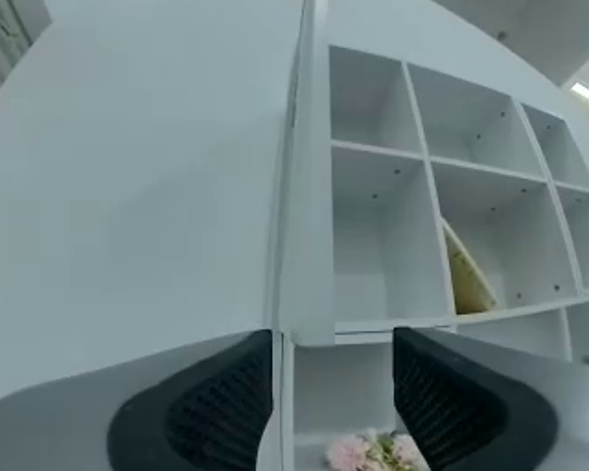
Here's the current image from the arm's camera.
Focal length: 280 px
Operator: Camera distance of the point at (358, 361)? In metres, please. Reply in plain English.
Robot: Depth: 0.606 m.
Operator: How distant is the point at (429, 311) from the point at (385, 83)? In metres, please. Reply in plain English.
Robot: I get 0.618 m.
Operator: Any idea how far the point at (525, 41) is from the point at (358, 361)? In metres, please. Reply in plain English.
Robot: ~6.005 m
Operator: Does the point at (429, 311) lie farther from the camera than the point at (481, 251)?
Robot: no
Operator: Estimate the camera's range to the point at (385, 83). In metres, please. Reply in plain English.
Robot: Maybe 0.687 m.
